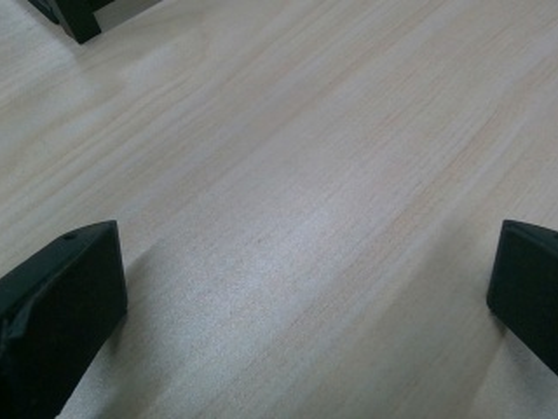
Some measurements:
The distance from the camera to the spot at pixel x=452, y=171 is 4.7 in.
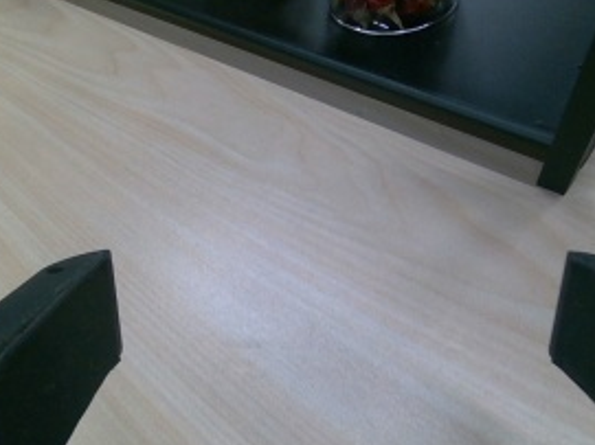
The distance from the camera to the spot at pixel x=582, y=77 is 5.4 in.
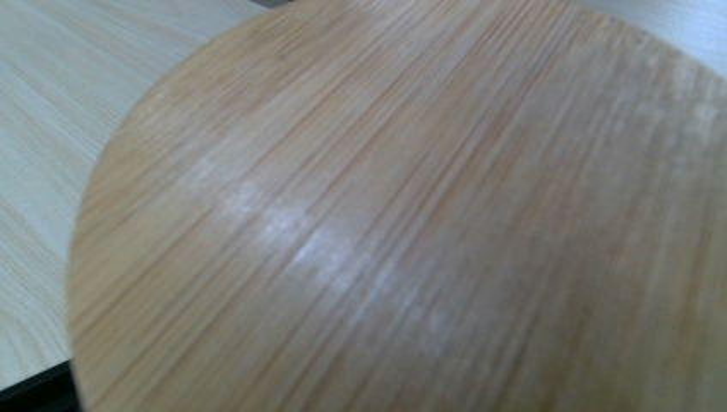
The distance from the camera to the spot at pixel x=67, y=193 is 6.0 in.
